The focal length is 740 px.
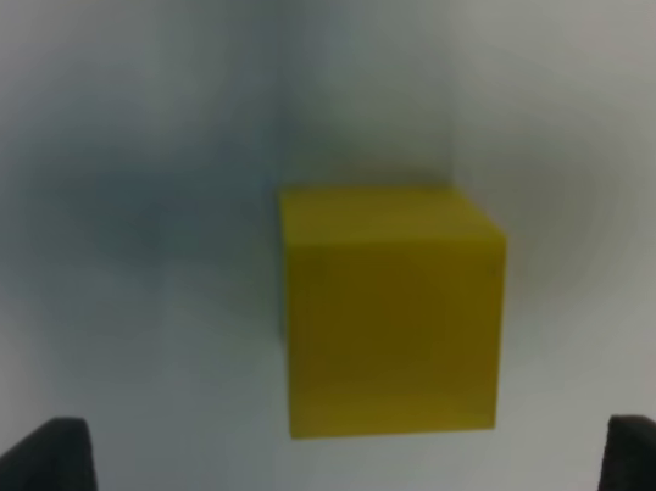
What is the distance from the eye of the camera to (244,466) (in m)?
0.202

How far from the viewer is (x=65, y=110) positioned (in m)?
0.172

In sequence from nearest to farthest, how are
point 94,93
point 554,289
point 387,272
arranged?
point 387,272 < point 94,93 < point 554,289

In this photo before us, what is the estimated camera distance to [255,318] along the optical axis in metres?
0.190

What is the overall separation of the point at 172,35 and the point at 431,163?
2.65 inches

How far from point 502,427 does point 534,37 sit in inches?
4.05

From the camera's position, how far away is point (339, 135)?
17.8 centimetres

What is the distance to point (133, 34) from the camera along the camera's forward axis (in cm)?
16.8

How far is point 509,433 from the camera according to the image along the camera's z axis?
205mm

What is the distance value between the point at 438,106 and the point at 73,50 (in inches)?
3.32

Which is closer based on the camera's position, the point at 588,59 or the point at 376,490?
the point at 588,59

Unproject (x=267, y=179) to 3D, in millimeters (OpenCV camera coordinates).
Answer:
(-15, -16, 180)

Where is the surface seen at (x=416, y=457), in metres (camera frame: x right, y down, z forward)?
(0.024, 0.059, 0.205)

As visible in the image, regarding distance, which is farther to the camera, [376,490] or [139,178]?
[376,490]

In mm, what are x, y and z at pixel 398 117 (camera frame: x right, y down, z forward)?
(17, -31, 177)

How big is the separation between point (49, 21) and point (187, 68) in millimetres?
31

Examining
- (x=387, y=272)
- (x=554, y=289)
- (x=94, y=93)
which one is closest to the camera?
(x=387, y=272)

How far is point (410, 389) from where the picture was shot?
149mm

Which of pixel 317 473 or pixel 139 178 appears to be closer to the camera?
pixel 139 178

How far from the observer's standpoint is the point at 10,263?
18.1 centimetres

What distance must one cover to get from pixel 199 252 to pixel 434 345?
0.220 feet

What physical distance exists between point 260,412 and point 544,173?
0.096 metres

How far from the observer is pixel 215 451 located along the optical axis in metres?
0.200
